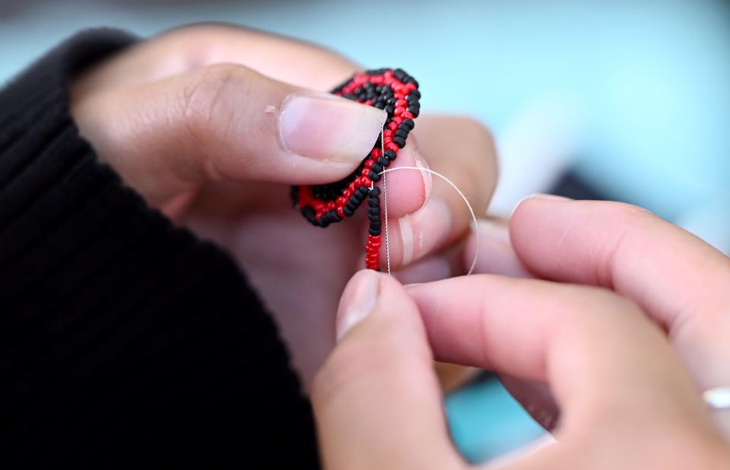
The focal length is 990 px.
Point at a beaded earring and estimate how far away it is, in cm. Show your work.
Pixel: (375, 163)
Endpoints: (340, 220), (398, 68)
Apparent span = √((398 - 340)² + (220 - 68)²) = 163 px
Actual span ≈ 2.8 cm
Depth = focal length · actual span / apparent span = 990 · 2.8 / 163 = 17.0 cm
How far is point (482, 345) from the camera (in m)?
0.145
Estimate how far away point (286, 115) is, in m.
0.167
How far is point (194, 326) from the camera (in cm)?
19.0
